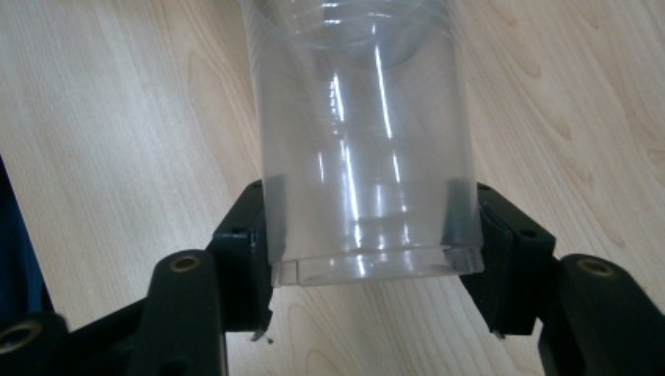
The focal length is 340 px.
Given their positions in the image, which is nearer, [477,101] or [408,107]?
[408,107]

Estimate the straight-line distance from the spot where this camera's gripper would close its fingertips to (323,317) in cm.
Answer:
12.3

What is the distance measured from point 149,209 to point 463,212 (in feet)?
0.630

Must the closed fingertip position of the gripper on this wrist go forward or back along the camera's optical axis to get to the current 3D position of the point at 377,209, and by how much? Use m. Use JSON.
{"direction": "back", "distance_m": 0.040}

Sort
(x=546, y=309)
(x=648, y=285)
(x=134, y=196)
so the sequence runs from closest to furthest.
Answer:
(x=546, y=309)
(x=134, y=196)
(x=648, y=285)

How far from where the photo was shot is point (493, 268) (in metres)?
0.078

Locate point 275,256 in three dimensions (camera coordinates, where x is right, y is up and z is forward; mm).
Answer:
(-13, -16, 79)

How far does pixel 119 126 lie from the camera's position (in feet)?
0.694

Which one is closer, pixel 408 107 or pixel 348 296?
pixel 408 107

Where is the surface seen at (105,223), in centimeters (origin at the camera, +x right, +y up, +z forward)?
(-13.6, -2.2, 20.4)

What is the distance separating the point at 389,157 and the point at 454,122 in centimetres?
1.9

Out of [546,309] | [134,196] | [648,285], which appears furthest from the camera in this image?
[648,285]

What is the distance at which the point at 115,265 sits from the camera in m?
0.202

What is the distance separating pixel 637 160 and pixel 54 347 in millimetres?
332

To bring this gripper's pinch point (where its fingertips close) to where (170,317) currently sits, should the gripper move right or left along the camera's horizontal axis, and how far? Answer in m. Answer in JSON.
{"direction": "left", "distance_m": 0.035}

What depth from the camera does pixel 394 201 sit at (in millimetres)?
73

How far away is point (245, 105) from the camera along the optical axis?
0.221 m

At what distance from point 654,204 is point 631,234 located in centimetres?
3.0

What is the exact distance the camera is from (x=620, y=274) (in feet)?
0.211

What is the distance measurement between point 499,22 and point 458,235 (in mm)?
237

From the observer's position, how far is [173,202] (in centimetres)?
20.9

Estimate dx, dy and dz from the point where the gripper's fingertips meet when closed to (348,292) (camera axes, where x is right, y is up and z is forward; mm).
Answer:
(2, -59, 102)

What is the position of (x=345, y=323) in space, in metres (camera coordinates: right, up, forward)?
(0.009, -0.085, 0.211)

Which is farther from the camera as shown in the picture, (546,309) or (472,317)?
(472,317)

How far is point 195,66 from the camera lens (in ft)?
0.723

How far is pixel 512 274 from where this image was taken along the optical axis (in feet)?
0.237

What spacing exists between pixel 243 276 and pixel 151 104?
186mm
